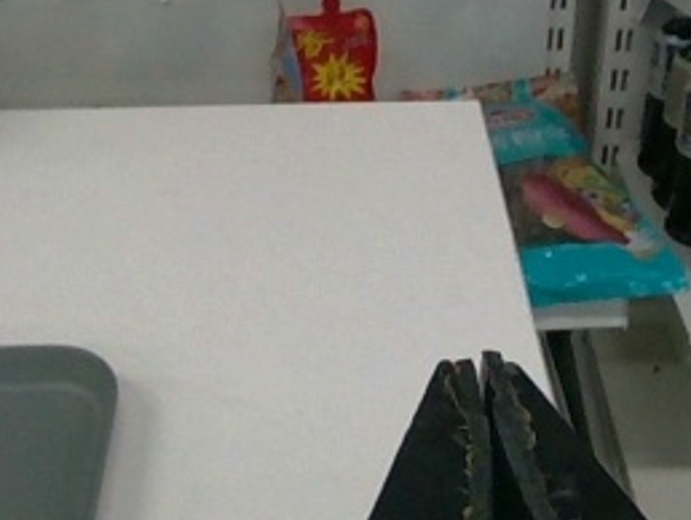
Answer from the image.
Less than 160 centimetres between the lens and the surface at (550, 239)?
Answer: Yes.
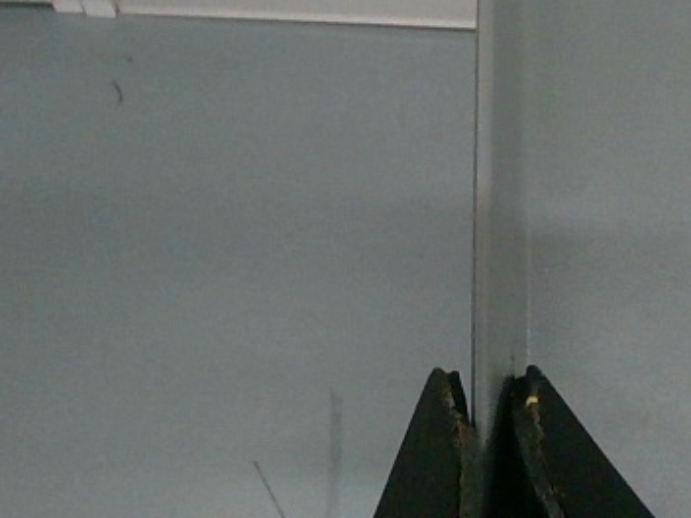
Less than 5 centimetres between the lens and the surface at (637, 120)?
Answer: No.
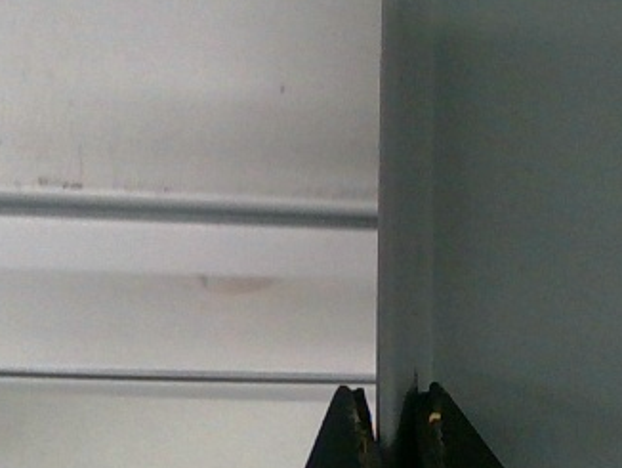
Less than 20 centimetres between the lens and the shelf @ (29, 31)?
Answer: No.
